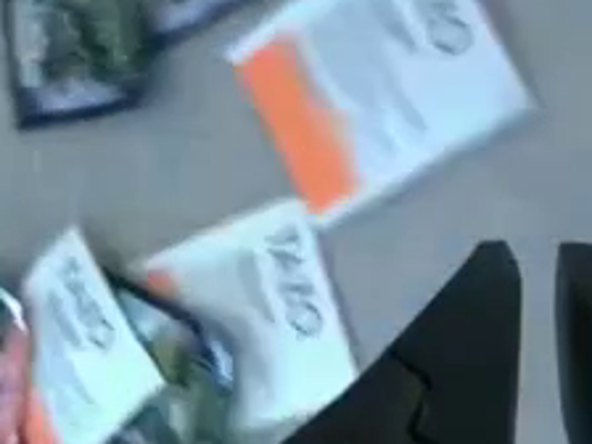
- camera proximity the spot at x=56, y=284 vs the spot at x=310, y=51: The spot at x=310, y=51.
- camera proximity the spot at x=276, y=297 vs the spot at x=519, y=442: The spot at x=519, y=442.
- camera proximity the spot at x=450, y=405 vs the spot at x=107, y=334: The spot at x=450, y=405.
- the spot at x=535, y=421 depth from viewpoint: 24 cm.
